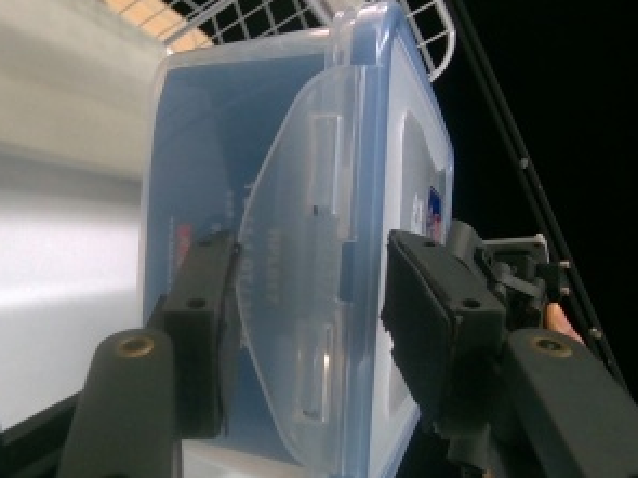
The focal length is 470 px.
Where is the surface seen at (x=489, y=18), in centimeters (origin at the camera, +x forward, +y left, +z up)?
(121.0, -41.7, 54.6)

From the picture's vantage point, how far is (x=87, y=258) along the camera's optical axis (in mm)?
281

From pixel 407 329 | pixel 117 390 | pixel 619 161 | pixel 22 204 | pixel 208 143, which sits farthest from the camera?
pixel 619 161

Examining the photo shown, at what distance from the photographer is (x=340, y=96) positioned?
109mm

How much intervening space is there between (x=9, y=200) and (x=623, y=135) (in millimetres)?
1240

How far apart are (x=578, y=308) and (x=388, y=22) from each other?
1.205 m

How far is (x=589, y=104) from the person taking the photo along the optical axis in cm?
114.3

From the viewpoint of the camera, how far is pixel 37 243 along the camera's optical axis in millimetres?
249

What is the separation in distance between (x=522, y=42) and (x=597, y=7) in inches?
6.26

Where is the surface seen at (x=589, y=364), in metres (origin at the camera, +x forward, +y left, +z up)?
(0.069, -0.037, -0.017)

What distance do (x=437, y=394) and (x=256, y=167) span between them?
0.072m

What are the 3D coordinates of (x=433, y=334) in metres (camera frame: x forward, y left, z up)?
(0.082, -0.019, -0.016)

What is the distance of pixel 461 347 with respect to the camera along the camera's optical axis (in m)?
0.076

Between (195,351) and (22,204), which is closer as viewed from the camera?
(195,351)

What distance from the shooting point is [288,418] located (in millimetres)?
111

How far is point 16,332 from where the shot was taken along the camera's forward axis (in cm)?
22.0

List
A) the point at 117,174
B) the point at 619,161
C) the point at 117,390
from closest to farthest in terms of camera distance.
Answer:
the point at 117,390, the point at 117,174, the point at 619,161

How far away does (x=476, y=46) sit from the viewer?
121.0 centimetres

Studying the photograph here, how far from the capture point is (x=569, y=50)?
115.4 cm

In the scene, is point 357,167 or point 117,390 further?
point 357,167

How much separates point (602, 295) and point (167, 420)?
49.79 inches

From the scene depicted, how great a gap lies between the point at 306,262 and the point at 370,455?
0.049 meters
